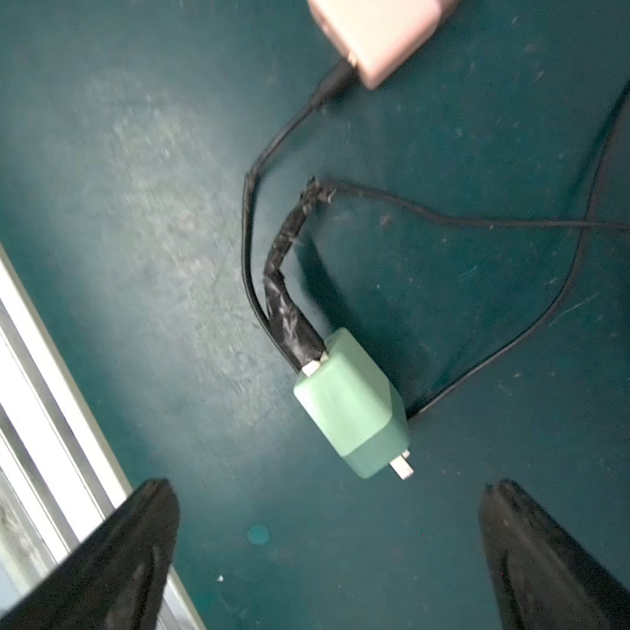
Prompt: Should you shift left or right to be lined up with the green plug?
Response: I'm going with right.

